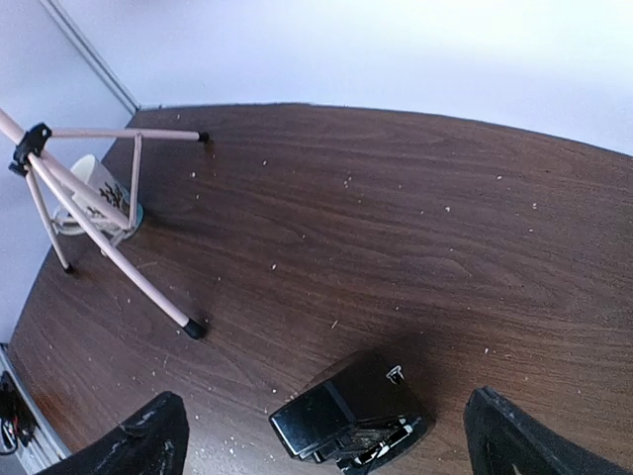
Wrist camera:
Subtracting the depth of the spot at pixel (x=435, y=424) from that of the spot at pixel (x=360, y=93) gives 8 in.
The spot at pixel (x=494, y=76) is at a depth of 14 in.
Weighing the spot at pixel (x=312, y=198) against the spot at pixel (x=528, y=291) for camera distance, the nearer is the spot at pixel (x=528, y=291).
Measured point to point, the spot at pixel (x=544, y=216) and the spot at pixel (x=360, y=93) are 13 in apart.
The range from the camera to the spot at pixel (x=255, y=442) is 12 in.
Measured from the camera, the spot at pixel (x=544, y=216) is 14 in away.
